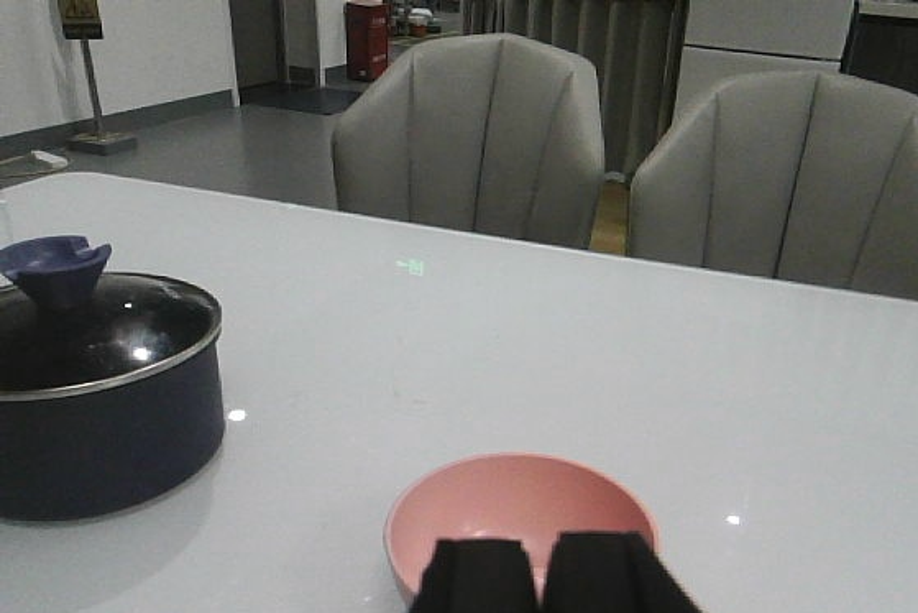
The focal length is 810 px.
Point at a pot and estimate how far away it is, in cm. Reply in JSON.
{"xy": [110, 393], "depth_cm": 44.3}
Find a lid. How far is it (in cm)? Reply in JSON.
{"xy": [74, 337], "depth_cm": 47.3}
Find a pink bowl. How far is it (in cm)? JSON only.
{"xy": [527, 500], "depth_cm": 46.3}
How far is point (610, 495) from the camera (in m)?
0.434
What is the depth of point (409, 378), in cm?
65.4
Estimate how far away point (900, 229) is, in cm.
117.3
